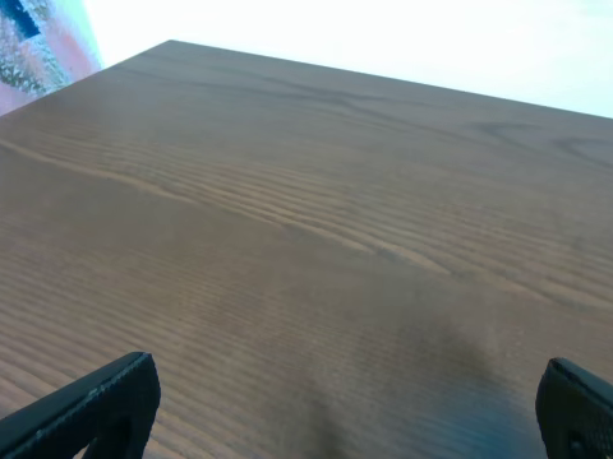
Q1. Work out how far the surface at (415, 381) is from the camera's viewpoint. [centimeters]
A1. Maybe 24.3 centimeters.

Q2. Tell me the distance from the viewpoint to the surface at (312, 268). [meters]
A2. 0.316 meters, roughly.

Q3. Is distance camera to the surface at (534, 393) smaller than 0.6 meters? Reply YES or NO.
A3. YES

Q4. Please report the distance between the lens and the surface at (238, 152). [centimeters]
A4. 44.2 centimeters or so.

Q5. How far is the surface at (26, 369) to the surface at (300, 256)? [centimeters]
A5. roughly 18.5 centimeters

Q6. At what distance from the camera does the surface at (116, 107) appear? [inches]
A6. The depth is 20.7 inches.

